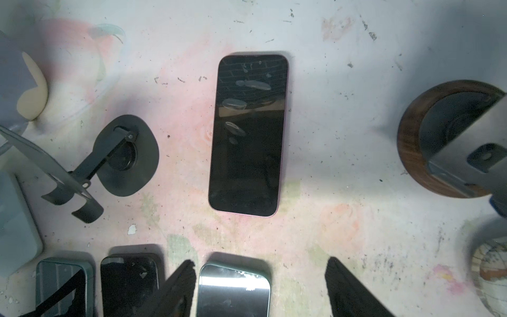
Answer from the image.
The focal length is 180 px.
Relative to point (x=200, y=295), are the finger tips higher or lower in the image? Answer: higher
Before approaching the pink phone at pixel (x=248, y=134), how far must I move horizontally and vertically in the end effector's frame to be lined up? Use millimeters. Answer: left by 7, up by 34
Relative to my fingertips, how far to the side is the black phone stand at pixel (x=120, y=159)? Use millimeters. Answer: left by 152
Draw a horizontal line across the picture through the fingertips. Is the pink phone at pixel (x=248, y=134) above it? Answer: yes
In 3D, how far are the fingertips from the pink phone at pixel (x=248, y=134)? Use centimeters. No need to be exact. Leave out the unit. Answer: 11
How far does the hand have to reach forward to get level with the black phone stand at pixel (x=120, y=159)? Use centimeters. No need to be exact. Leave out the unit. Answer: 12
